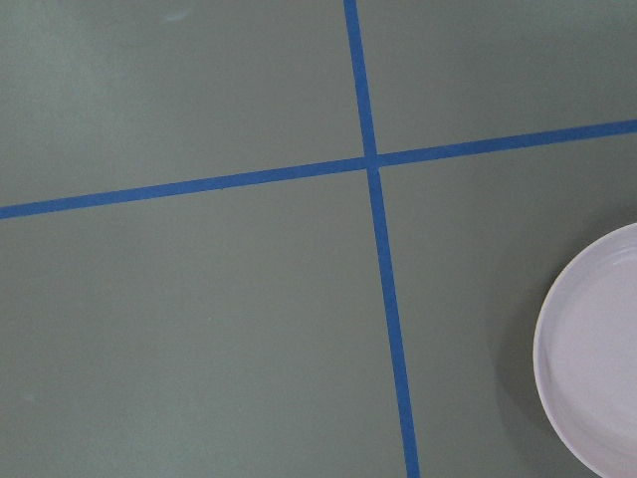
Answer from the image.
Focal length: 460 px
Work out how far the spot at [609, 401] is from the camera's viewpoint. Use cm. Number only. 34.4
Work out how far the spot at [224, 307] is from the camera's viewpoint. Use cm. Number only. 37.3
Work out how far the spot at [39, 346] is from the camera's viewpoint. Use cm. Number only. 38.3
